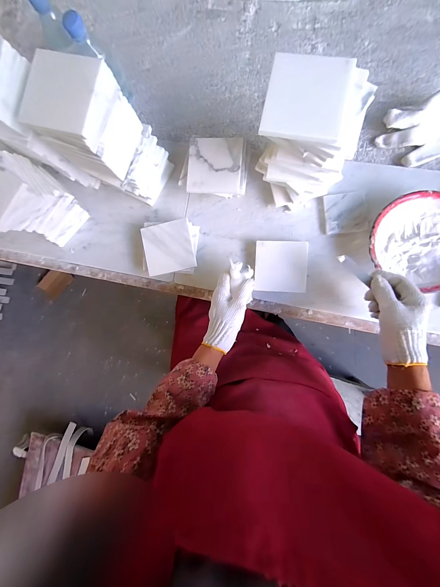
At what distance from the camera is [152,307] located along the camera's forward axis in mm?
1379

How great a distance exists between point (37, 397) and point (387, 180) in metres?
2.073

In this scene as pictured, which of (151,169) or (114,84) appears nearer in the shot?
(114,84)

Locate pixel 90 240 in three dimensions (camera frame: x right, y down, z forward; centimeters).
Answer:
(-29.8, -12.3, 53.9)

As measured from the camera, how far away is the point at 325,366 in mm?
1284

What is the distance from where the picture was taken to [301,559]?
164mm

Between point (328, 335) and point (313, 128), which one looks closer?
point (313, 128)

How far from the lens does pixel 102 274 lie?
0.558 metres

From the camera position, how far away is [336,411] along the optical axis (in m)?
0.384

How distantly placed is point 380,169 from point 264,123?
0.314 metres

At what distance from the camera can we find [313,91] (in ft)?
0.972

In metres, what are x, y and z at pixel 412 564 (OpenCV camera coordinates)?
(0.138, 0.194, 0.168)

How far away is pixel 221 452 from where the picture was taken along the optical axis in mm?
230

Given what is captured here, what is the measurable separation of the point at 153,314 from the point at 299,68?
125.3 cm

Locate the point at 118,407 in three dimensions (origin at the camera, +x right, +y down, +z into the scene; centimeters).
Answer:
(-61.2, 68.9, 141.7)

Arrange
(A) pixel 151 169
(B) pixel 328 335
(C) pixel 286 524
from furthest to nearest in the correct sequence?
(B) pixel 328 335 > (A) pixel 151 169 > (C) pixel 286 524

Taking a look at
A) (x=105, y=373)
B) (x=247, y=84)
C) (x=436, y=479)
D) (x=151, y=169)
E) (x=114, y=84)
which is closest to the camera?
(x=436, y=479)

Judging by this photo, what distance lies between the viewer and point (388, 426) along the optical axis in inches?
13.16

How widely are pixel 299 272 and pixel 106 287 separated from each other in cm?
139.8

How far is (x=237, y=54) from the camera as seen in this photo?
51.7 cm

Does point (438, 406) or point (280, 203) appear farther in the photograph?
point (280, 203)

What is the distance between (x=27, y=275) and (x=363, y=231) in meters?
1.767

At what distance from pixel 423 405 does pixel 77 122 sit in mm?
586
